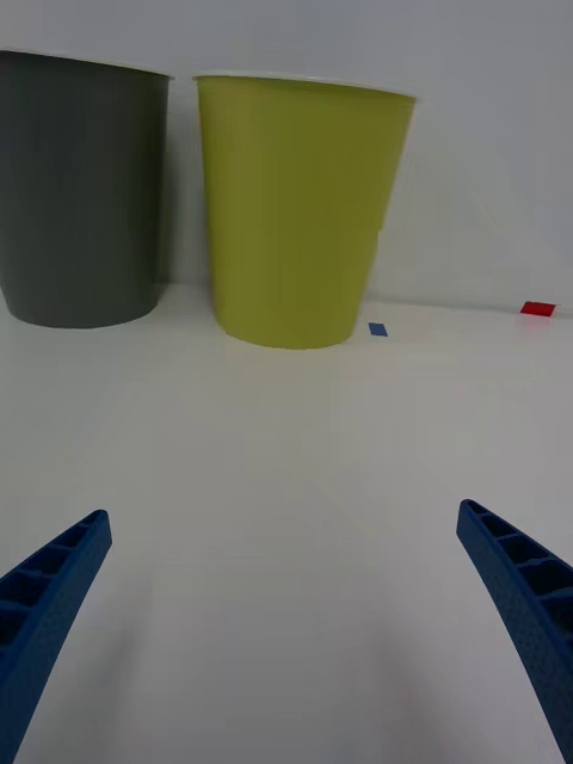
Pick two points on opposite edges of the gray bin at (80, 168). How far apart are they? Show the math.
Physical size ≈ 22.5 cm
Edges: (69, 326), (84, 62)
Size in the image = √((84 - 69)² + (326 - 62)²) = 264 px
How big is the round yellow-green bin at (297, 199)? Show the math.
Physical size ≈ 22.4 cm
Edges: (282, 346), (306, 81)
Size in the image = √((306 - 282)² + (346 - 81)²) = 266 px
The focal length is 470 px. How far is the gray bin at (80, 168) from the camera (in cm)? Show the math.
Distance from the camera = focal length · physical size / size in the image = 470 · 22.5 / 264 = 40.1 cm
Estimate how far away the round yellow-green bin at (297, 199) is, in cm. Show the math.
Distance from the camera = focal length · physical size / size in the image = 470 · 22.4 / 266 = 39.6 cm
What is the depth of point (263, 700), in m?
0.184
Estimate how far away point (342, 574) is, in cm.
23.9
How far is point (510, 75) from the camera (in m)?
0.504
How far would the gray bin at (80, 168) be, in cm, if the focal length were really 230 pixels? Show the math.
Distance from the camera = focal length · physical size / size in the image = 230 · 22.5 / 264 = 19.6 cm
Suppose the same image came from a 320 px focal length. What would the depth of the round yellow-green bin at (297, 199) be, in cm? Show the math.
Distance from the camera = focal length · physical size / size in the image = 320 · 22.4 / 266 = 26.9 cm
